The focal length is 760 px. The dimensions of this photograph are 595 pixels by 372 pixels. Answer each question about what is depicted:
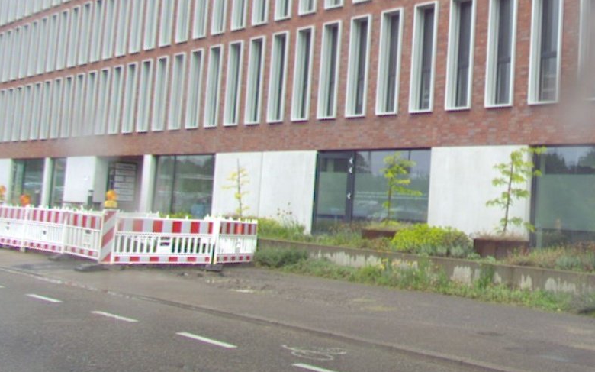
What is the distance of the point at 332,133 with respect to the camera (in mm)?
23165

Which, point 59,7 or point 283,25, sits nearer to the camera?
point 283,25

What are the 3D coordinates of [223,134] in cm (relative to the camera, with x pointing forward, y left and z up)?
(2814, 250, 179)

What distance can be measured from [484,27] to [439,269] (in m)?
6.80

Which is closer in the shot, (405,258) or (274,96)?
(405,258)

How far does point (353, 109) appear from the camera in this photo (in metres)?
22.8

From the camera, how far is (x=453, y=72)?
63.8ft

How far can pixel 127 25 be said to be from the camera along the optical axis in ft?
115

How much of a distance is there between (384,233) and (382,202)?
1.06 meters

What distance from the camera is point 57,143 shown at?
4030 cm

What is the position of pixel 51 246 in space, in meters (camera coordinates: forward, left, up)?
(18.45, 5.32, -1.27)

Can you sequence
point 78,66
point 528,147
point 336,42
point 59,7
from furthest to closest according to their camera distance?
point 59,7 → point 78,66 → point 336,42 → point 528,147

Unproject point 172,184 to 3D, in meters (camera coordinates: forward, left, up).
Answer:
(31.22, 4.73, 0.10)

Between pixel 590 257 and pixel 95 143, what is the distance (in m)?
27.6

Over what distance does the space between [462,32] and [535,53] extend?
2806 millimetres

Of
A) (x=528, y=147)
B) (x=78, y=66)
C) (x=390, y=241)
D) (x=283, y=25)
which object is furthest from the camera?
(x=78, y=66)

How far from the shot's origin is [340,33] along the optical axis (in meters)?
23.2

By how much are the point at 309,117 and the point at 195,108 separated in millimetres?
7557

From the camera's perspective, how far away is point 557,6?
16.5 meters

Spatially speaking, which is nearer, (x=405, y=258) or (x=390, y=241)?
(x=405, y=258)

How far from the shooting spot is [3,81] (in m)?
47.4

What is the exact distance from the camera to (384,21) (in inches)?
852

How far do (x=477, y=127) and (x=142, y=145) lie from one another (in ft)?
59.3
